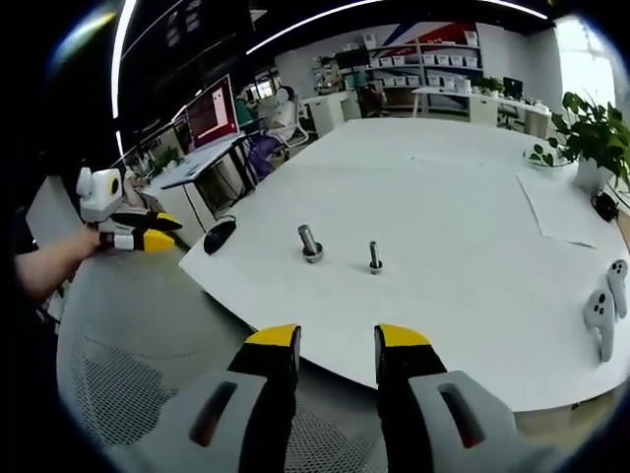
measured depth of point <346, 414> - 6.8 inches
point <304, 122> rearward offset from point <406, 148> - 128.0 inches
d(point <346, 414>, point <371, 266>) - 8.5 inches
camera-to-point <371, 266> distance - 12.4 inches
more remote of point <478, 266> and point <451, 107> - Point <451, 107>
